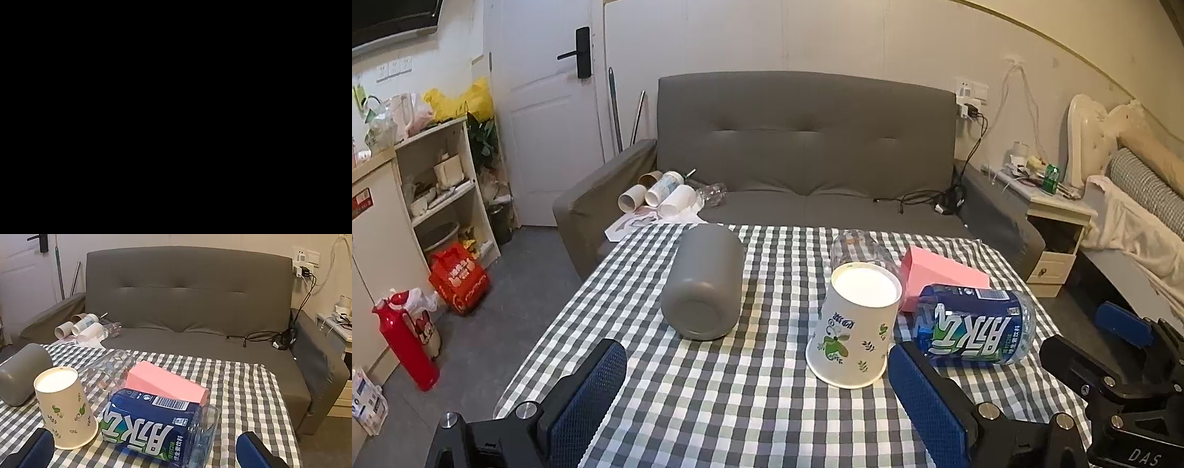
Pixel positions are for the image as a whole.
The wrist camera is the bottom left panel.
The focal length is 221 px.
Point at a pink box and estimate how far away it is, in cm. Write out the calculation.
Location: (166, 383)
Edges: (128, 372), (208, 391)
Size in pixels = √((208 − 128)² + (391 − 372)²) = 82 px
Real size ≈ 10.2 cm
Depth = focal length × real size ÷ size in pixels = 221 × 10.2 ÷ 82 = 27.5 cm
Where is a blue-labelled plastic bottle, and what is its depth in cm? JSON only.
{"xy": [158, 427], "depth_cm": 19.4}
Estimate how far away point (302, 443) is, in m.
0.768
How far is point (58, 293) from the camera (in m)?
1.451
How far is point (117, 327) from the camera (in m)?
1.054
